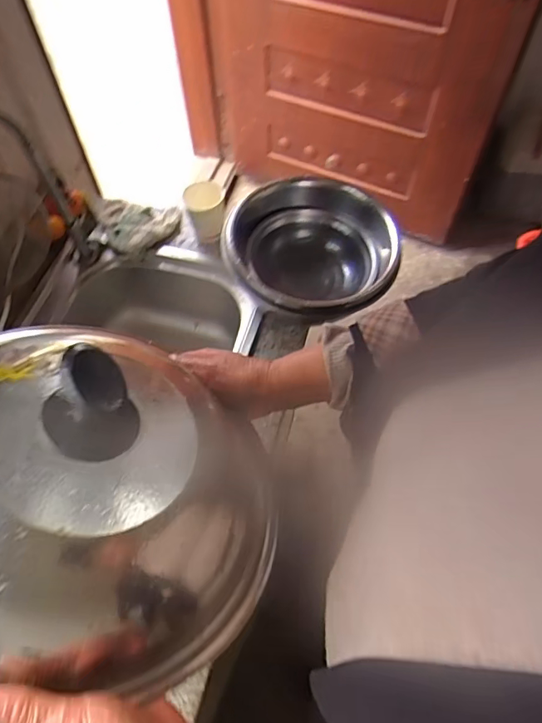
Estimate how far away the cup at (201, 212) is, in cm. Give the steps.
Edges: (203, 181), (203, 244)
Physical size: about 11.3 cm
Size in the image = 244 - 181 = 63 px
Focal length: about 500 px
Distance from the camera = focal length * physical size / size in the image = 500 * 11.3 / 63 = 89.7 cm
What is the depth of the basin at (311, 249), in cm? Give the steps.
Edges: (220, 247), (402, 247)
Physical size: about 28.7 cm
Size in the image = 402 - 220 = 182 px
Distance from the camera = focal length * physical size / size in the image = 500 * 28.7 / 182 = 78.8 cm
